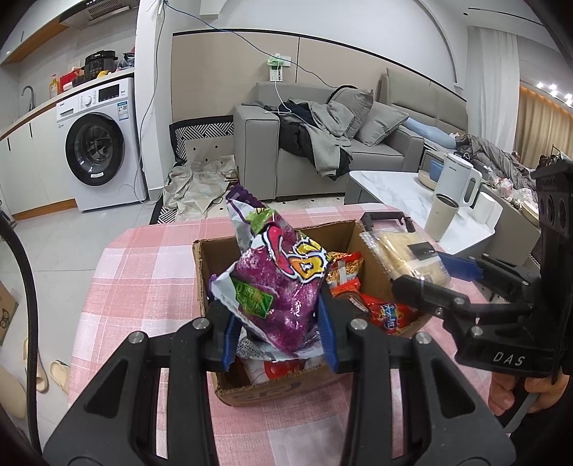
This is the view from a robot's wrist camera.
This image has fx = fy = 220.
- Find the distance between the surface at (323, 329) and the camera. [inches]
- Close to 3.4 in.
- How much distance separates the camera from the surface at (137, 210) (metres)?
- It's roughly 1.583 m from the lens.
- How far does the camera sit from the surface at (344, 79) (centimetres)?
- 209.1 cm, roughly.
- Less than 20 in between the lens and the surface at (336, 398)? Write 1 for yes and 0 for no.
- 1
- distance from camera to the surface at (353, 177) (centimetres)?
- 118.1 cm or so.
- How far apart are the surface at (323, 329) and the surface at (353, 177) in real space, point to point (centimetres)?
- I get 120.5 cm.
